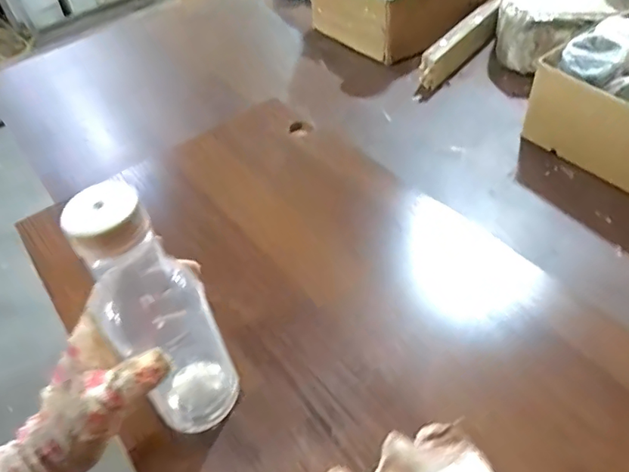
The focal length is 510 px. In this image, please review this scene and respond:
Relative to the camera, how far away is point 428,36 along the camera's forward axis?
94.3 cm

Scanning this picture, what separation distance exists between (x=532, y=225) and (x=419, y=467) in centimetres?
40.8

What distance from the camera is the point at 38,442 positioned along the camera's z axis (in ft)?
0.99

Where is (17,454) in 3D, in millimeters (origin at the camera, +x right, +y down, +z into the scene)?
(-179, 132, 302)

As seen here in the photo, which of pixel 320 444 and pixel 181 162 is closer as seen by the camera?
pixel 320 444

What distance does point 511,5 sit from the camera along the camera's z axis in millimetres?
854

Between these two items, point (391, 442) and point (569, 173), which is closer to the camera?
point (391, 442)

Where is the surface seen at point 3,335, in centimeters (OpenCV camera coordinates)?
(-113.4, 36.2, 182.5)

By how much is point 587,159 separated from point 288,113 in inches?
16.01

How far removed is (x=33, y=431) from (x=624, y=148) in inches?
27.37

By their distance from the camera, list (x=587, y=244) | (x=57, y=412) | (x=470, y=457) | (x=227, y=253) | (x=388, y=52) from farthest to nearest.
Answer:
(x=388, y=52)
(x=587, y=244)
(x=227, y=253)
(x=470, y=457)
(x=57, y=412)

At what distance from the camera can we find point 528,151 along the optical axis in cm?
73.5

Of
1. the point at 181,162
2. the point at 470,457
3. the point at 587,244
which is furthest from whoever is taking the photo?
the point at 181,162

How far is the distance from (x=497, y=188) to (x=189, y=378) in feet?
1.64

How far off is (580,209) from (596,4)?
42.5 cm

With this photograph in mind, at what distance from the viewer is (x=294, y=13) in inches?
43.80

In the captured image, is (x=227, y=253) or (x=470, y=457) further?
(x=227, y=253)

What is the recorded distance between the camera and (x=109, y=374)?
0.30 metres

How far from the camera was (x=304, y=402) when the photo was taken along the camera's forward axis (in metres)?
0.39

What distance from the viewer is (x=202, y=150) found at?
697mm

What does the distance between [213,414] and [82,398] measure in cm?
11.3

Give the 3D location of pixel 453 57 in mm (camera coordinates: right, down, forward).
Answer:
(242, -310, 883)

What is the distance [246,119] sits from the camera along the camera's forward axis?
691 mm
